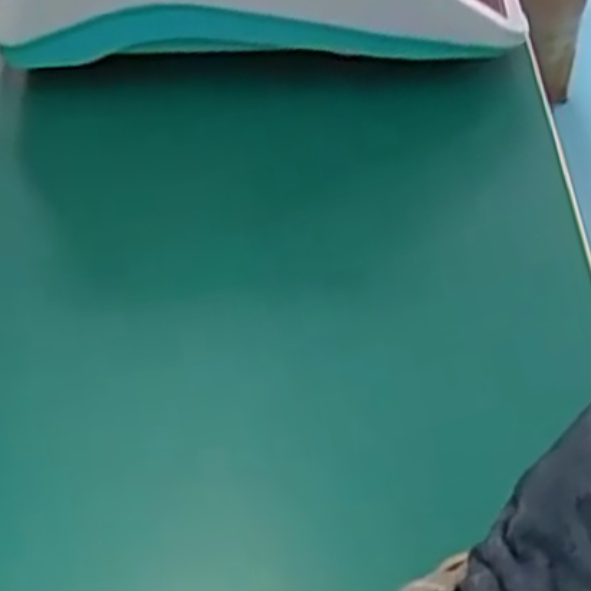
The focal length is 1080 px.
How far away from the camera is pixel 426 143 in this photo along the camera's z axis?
651 mm

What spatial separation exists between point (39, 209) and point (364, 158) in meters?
0.192

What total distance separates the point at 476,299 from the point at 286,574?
0.722ft

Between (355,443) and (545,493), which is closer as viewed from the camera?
(545,493)

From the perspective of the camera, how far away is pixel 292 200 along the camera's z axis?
63.5 cm

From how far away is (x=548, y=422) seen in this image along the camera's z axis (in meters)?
0.752

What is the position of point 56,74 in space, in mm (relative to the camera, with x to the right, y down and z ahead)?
(-145, -135, 653)

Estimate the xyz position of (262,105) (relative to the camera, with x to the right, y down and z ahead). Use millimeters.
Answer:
(-20, -114, 647)

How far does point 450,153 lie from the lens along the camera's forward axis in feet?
2.150

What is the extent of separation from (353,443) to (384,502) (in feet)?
0.175

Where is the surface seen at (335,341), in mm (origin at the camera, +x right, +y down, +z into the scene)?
(25, 29, 672)

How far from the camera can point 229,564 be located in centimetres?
69.5

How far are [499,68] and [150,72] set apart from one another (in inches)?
8.45

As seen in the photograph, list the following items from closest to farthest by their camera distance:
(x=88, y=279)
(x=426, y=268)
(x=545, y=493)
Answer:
(x=545, y=493) → (x=88, y=279) → (x=426, y=268)

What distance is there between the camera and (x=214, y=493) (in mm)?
689

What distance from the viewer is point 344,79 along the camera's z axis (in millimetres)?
662

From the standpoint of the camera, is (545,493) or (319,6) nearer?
(545,493)

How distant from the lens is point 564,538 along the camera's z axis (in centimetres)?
33.3

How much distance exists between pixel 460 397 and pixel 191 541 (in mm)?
201

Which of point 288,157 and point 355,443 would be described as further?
point 355,443

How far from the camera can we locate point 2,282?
0.590 metres

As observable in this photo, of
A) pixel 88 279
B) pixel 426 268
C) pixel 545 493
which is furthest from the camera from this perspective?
pixel 426 268

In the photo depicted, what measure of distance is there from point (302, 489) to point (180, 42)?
0.967ft
